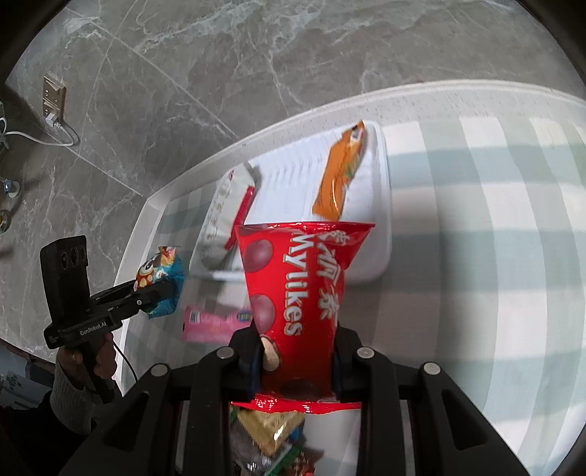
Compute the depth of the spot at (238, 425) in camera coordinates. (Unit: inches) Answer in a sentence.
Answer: Measured from the camera, the spot at (238, 425) is 6.0in away.
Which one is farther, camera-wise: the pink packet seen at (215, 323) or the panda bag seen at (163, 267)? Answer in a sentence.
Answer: Of the pink packet seen at (215, 323) and the panda bag seen at (163, 267), the one with the larger depth is the pink packet.
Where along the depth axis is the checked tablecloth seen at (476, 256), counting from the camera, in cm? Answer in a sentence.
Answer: The checked tablecloth seen at (476, 256) has a depth from the camera of 13.9cm.
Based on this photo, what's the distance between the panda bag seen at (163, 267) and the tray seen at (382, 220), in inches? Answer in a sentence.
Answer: As the crow flies, the panda bag seen at (163, 267) to the tray seen at (382, 220) is 8.1in.
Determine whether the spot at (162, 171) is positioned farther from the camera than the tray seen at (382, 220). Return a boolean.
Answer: true
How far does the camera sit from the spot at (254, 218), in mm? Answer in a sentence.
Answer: The camera is separated from the spot at (254, 218) by 313mm.
